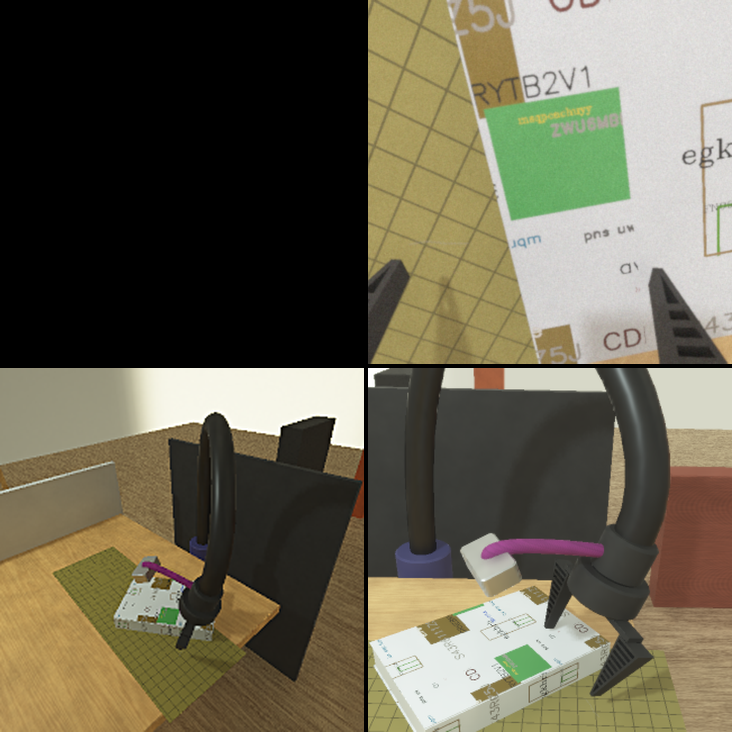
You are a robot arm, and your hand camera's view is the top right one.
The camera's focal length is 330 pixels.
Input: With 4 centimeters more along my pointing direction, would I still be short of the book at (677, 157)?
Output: Nope
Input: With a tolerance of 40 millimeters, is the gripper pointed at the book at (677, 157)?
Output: Nope
